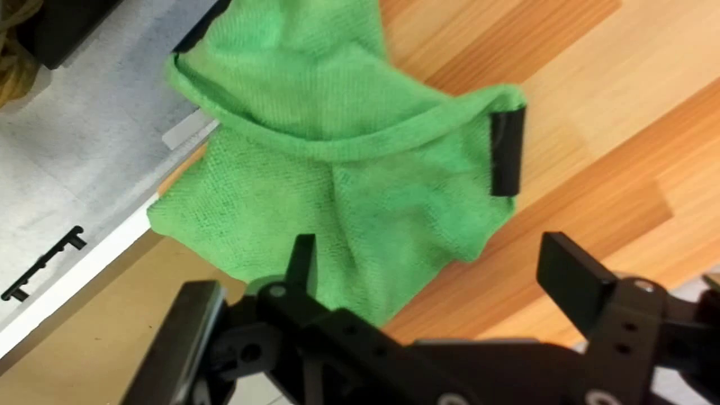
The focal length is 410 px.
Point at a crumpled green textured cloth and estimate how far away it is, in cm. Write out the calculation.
Position in the image: (337, 191)
Edge pixels: (210, 114), (514, 203)
Size in pixels = sqrt((514 - 210)^2 + (203 - 114)^2) = 317 px
Physical size ≈ 15.9 cm
Depth = focal length * physical size / size in pixels = 410 * 15.9 / 317 = 20.6 cm
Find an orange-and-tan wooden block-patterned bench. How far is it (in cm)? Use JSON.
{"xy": [618, 140], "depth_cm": 21.8}
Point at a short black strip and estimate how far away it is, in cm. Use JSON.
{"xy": [507, 152], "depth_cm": 20.1}
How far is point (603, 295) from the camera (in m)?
0.123
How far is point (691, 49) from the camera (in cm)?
19.8
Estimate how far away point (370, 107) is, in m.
0.191
